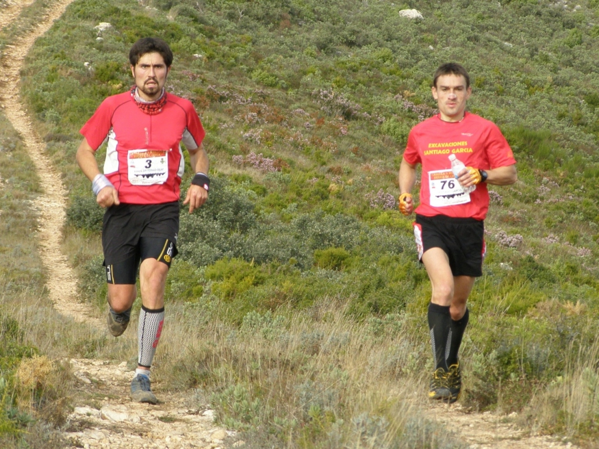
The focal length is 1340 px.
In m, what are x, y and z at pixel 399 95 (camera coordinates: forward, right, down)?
(58.53, 4.39, -5.65)

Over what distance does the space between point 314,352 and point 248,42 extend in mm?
52497

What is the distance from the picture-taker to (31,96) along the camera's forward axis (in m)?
41.2

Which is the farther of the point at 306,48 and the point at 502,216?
the point at 306,48

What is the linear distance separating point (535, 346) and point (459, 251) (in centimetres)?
89

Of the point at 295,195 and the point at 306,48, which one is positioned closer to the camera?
the point at 295,195

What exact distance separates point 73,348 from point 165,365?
205 cm

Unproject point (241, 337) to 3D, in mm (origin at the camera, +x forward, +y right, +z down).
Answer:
(10633, -458, 896)

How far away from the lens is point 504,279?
73.9 ft

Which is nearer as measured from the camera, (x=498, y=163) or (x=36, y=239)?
(x=498, y=163)

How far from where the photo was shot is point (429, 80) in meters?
62.3

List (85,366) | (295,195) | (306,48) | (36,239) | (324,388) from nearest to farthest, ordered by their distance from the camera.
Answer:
(324,388) < (85,366) < (36,239) < (295,195) < (306,48)

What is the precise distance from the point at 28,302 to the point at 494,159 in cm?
884

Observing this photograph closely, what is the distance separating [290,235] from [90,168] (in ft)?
56.3

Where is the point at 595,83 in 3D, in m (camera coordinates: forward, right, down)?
(73.19, 16.19, -7.70)

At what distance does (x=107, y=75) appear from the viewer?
43687 millimetres

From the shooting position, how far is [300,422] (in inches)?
255

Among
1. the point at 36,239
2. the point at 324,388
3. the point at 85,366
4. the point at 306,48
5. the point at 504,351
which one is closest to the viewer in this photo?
the point at 324,388

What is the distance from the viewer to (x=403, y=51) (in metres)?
70.6

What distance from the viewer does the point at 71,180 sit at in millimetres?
31297

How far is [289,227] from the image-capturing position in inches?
1080

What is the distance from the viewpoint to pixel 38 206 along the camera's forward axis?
28.1 metres

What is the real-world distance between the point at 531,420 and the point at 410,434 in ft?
5.55
